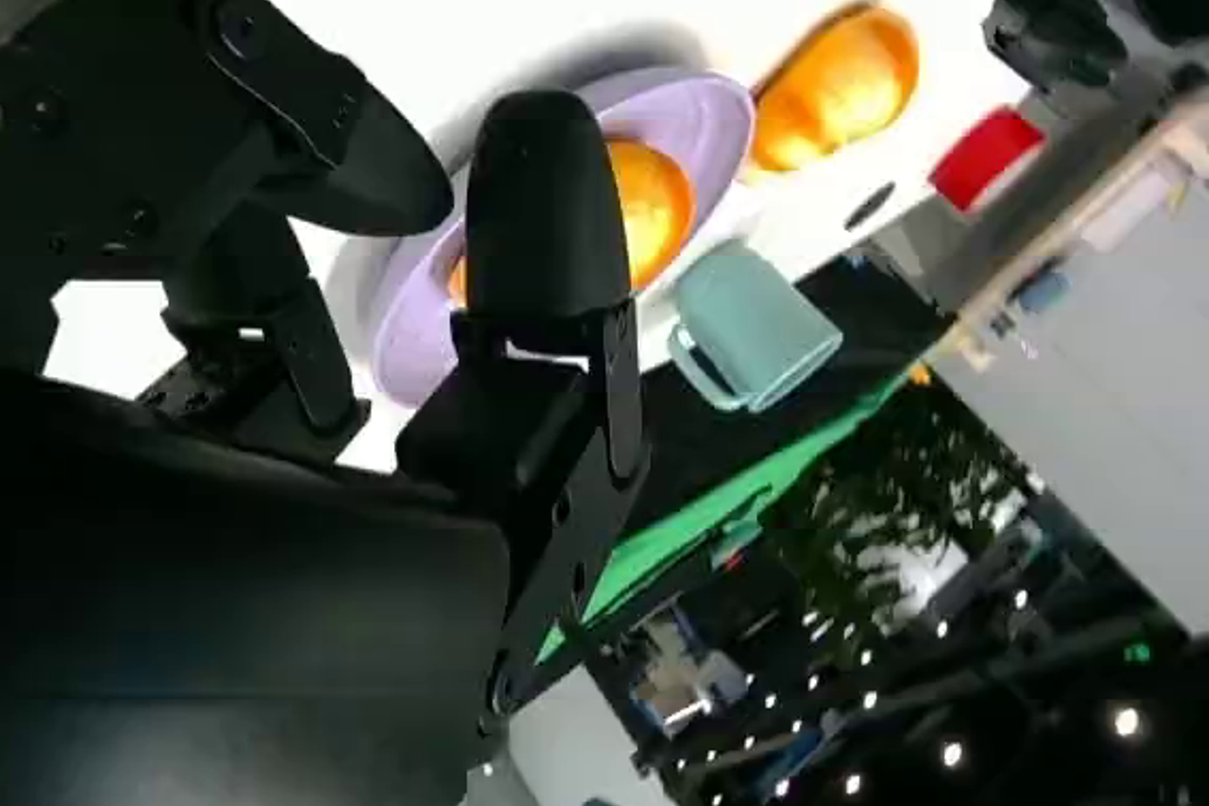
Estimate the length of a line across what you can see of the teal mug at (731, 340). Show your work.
Actual size ≈ 9.5 cm
Endpoints: (690, 383), (789, 283)
Apparent size = √((789 - 690)² + (383 - 283)²) = 141 px
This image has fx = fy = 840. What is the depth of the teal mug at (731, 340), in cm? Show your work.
Depth = focal length · actual size / apparent size = 840 · 9.5 / 141 = 56.6 cm
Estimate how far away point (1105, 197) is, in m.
1.870
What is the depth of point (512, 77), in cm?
28.6
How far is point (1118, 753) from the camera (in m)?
3.998
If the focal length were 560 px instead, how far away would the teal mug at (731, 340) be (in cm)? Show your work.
Depth = focal length · actual size / apparent size = 560 · 9.5 / 141 = 37.7 cm
